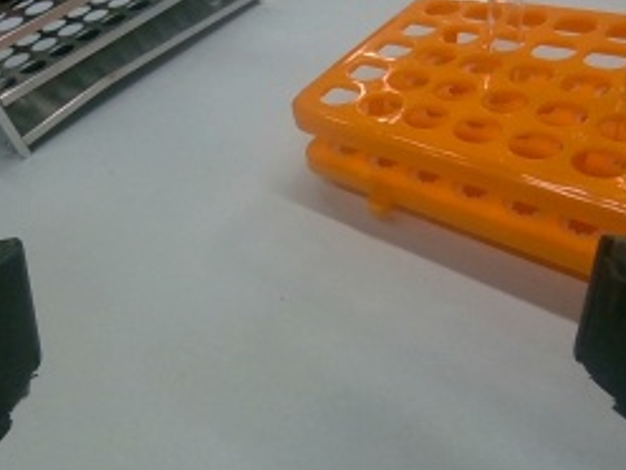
Hey, which is nearer the camera, the point at (x=518, y=259) or the metal rack at (x=97, y=44)? Answer in a sentence.
Out of the point at (x=518, y=259) and the metal rack at (x=97, y=44), closest to the camera is the point at (x=518, y=259).
Hey, which is nearer the camera, the point at (x=357, y=125) or the point at (x=387, y=380)? Answer in a sentence.
Out of the point at (x=357, y=125) and the point at (x=387, y=380), closest to the camera is the point at (x=387, y=380).
Hey, which is nearer the camera, the point at (x=208, y=418) or the point at (x=326, y=142)? Answer in a sentence.
Out of the point at (x=208, y=418) and the point at (x=326, y=142), closest to the camera is the point at (x=208, y=418).
